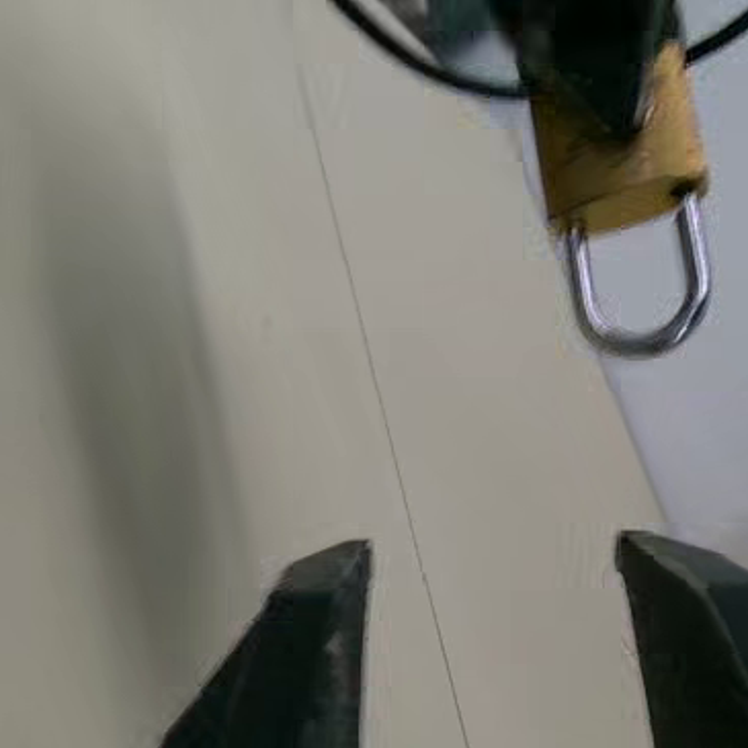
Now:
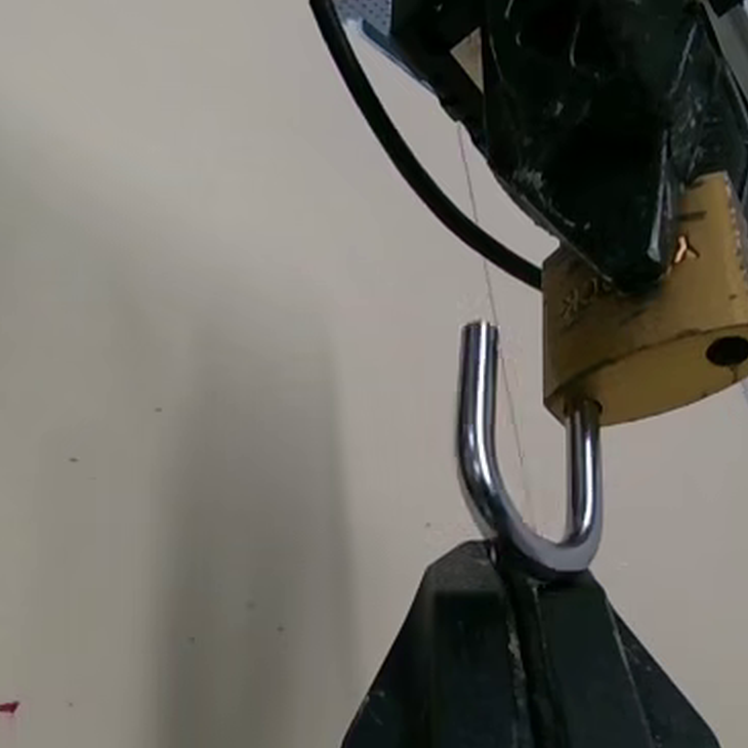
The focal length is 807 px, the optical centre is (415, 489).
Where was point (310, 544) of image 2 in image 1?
[153, 327]
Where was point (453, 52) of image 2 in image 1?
out of view
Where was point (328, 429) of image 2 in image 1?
[159, 209]
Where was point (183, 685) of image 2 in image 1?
[45, 462]
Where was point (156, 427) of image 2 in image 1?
out of view
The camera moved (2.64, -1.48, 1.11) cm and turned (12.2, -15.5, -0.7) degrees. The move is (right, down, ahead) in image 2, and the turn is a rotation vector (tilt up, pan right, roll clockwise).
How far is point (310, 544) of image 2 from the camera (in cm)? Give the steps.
Match in image 1: (153, 327)
Lens distortion: small
Corrected for the turn = (153, 327) rotated by (-12.2, 15.5, 0.7) degrees = (384, 504)
Disparity in x = 384 − 310 = 74 px
Pixels from centre = 384 − 415 = -31 px
Depth = (focal length × move right − pixels from centre × move ahead) / disparity = (807 × 2.64 − (-31) × 1.11) / 74 = (2130.48 − (-34.41)) / 74 = 2164.89 / 74 = 29.3 cm
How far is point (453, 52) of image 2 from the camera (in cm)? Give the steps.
Match in image 1: out of view, so can't triangulate
Depth by eye ≈ 13.4 cm
